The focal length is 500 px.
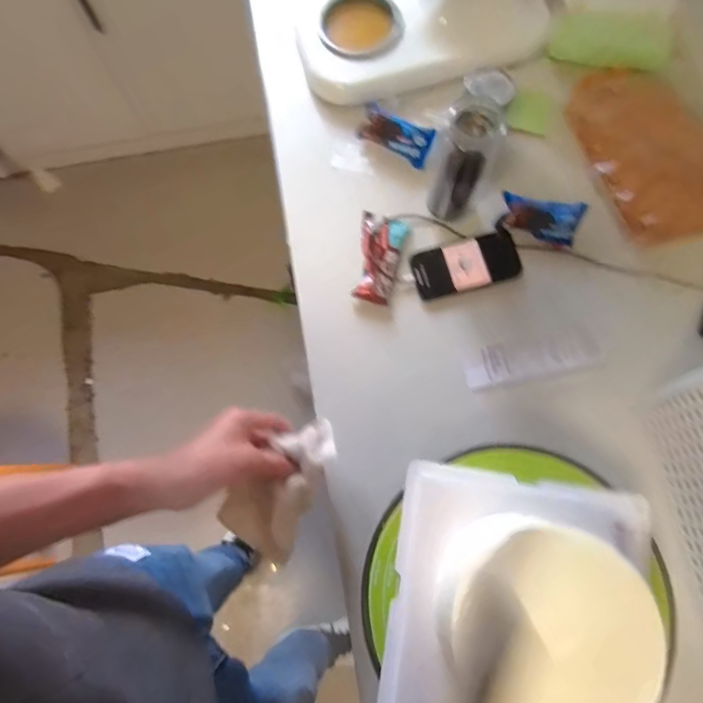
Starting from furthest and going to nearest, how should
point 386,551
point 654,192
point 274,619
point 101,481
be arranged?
point 274,619 → point 654,192 → point 386,551 → point 101,481

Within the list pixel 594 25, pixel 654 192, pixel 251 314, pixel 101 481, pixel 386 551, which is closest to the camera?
pixel 101 481

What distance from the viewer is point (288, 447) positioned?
523 millimetres

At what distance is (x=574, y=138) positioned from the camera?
72.8 centimetres

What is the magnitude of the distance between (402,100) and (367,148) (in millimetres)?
95

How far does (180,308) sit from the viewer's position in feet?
5.290

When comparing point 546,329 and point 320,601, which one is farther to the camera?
point 320,601

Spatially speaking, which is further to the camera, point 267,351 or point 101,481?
point 267,351

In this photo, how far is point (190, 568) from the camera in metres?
0.629

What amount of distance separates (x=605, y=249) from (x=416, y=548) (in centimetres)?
48.9

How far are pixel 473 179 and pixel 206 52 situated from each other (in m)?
0.897

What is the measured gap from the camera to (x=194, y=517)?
1254 millimetres

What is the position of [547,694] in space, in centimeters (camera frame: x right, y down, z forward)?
(14.3, 25.0, 36.3)

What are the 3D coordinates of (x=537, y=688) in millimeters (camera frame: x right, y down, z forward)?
(137, 248, 366)

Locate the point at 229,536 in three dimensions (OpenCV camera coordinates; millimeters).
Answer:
(-323, 489, 1312)

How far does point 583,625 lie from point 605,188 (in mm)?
570

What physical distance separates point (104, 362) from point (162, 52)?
0.950 meters

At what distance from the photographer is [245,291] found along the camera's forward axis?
61.98 inches

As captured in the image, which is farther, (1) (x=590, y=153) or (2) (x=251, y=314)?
(2) (x=251, y=314)

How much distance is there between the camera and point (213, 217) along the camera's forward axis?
1549 millimetres

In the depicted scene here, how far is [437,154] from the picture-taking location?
2.372 feet

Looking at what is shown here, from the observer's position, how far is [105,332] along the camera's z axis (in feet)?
5.320

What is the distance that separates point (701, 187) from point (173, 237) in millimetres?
1375
